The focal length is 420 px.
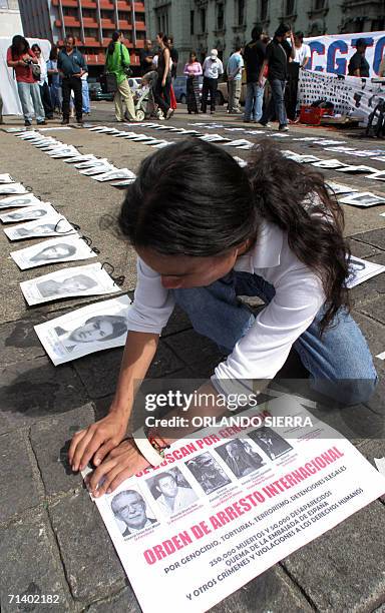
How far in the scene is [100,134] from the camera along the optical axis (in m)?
6.86

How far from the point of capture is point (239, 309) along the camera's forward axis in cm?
130

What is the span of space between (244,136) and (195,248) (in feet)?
19.8

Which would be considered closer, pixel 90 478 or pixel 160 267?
pixel 160 267

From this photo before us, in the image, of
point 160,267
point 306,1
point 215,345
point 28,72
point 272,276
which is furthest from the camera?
point 306,1

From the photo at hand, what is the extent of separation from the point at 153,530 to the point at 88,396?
55 centimetres

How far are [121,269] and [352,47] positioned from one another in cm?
966

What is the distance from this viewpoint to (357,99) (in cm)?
762

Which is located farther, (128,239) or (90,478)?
(90,478)

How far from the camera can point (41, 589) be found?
880mm

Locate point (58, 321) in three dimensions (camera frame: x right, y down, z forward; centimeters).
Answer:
(-57, 6, 180)

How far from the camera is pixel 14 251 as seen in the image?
2494 mm

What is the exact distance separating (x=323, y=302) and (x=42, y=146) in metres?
5.86

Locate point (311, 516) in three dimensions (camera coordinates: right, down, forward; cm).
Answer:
(28, 50, 101)

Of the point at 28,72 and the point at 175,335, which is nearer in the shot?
the point at 175,335

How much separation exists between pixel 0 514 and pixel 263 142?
1148 mm

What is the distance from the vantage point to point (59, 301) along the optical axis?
78.3 inches

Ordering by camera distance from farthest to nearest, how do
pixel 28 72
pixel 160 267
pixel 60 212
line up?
pixel 28 72, pixel 60 212, pixel 160 267

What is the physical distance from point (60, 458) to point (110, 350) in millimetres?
527

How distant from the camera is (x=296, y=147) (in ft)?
17.7

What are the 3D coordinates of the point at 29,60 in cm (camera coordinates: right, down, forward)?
(-284, -430, 735)

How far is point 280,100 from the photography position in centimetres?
676

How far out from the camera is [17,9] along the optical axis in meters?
14.2
